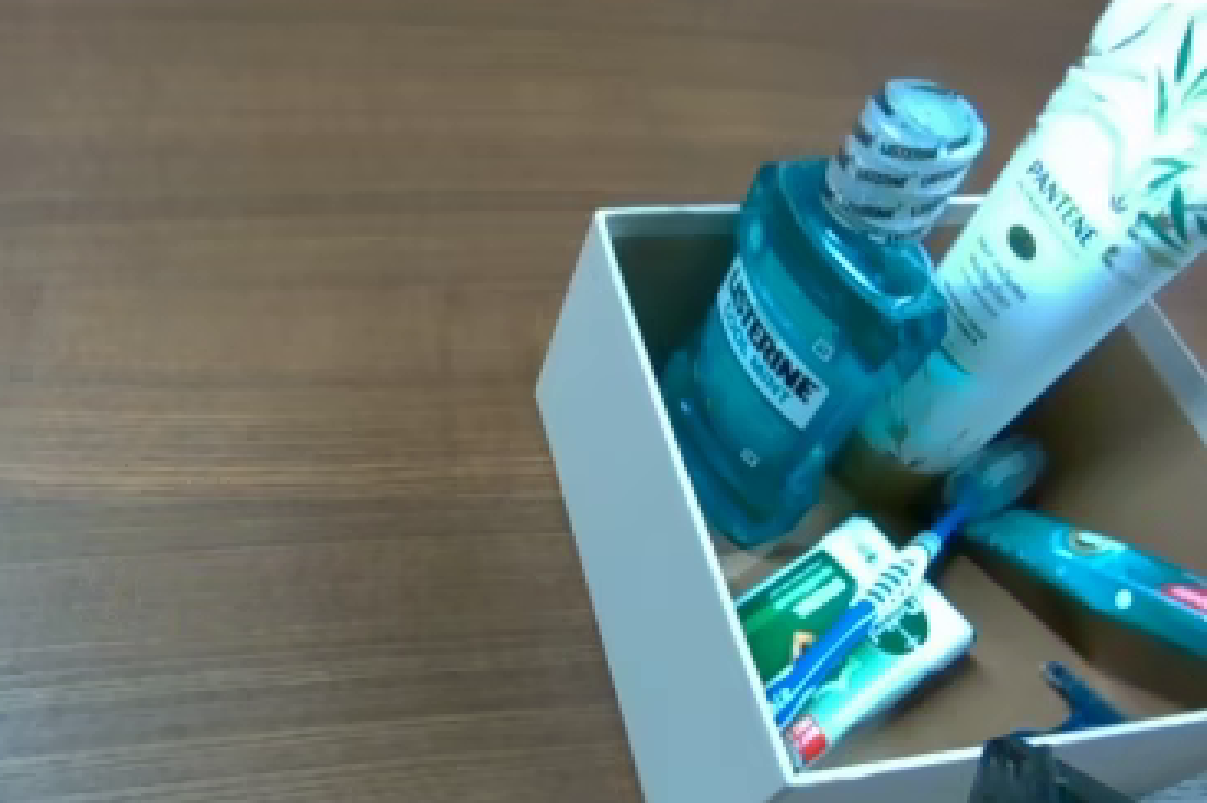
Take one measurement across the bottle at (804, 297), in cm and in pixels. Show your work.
Real size: about 6.3 cm
Opposite edges: (735, 265), (925, 355)
Size in pixels = sqrt((925 - 735)^2 + (355 - 265)^2) = 210 px
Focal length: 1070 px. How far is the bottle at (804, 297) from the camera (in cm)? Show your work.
Depth = focal length * real size / size in pixels = 1070 * 6.3 / 210 = 32.1 cm
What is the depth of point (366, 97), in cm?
51.2
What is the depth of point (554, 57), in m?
0.55
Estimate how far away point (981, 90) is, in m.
0.58
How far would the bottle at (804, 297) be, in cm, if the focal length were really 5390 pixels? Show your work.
Depth = focal length * real size / size in pixels = 5390 * 6.3 / 210 = 161.7 cm
